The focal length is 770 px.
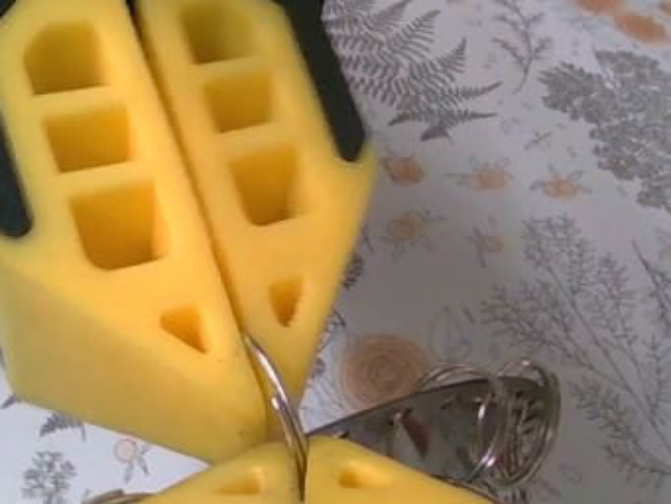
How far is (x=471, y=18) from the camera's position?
474mm

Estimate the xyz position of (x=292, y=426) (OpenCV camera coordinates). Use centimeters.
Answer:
(-0.5, 2.0, 9.1)

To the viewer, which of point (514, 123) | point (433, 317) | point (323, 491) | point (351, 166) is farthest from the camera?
point (514, 123)

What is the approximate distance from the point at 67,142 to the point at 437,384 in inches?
9.32

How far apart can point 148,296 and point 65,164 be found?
2.1 centimetres

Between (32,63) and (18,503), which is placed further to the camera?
(18,503)

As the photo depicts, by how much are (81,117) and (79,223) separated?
0.013 m

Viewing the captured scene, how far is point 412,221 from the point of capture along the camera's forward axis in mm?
366

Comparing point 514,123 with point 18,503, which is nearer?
point 18,503

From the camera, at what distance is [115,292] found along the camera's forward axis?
0.087 meters

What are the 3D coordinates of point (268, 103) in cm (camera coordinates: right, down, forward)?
(-0.9, -2.1, 10.6)

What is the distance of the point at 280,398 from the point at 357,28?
39.6 cm

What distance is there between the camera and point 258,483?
82 millimetres

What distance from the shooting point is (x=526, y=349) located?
329 millimetres

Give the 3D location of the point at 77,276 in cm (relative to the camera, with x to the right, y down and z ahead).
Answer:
(-2.9, 0.3, 8.6)

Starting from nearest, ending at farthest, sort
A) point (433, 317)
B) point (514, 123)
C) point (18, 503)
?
point (18, 503)
point (433, 317)
point (514, 123)

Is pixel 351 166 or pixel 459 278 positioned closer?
pixel 351 166

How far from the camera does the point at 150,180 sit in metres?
0.092

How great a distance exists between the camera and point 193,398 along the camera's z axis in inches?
3.53

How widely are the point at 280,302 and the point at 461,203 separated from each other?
0.290 m

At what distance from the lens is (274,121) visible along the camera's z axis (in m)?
0.106

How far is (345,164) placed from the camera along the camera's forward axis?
4.10 inches

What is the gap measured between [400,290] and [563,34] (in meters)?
0.232
